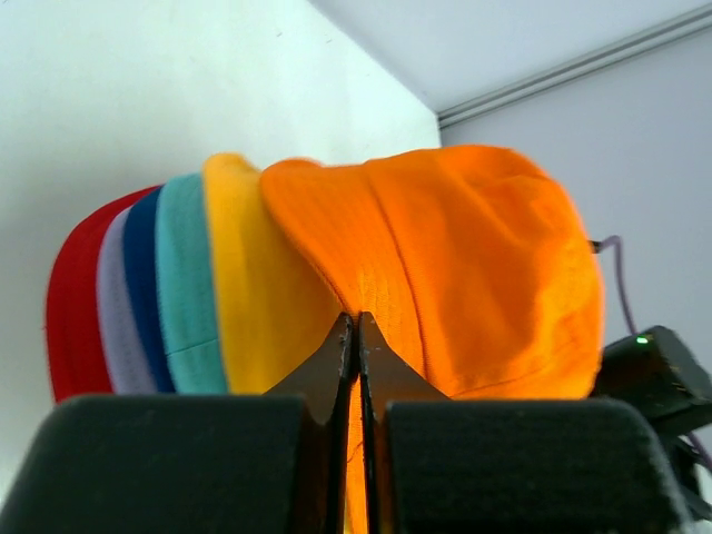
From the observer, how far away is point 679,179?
0.718 m

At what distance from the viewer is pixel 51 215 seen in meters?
0.278

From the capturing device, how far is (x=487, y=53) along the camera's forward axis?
2.489 ft

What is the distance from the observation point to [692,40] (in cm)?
72.5

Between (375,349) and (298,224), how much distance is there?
7.2 centimetres

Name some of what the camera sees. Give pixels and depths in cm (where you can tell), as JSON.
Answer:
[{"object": "orange hat", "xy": [445, 267]}, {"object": "yellow hat", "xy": [250, 300], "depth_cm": 16.3}]

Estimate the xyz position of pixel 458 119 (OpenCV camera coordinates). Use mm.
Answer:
(216, -323, 952)

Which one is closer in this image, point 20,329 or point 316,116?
point 20,329

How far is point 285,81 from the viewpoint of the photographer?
0.492 metres

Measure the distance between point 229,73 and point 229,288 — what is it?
33.7cm

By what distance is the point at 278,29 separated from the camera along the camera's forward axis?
503 millimetres

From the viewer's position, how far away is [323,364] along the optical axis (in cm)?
9.7

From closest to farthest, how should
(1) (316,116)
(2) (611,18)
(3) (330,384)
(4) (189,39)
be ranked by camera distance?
(3) (330,384) → (4) (189,39) → (1) (316,116) → (2) (611,18)

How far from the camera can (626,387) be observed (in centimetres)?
29.6

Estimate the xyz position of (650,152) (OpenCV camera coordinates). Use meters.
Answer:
(0.504, -0.196, 0.746)

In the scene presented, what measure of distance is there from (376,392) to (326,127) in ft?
1.662

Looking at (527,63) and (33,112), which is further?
(527,63)

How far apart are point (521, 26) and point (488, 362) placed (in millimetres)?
702
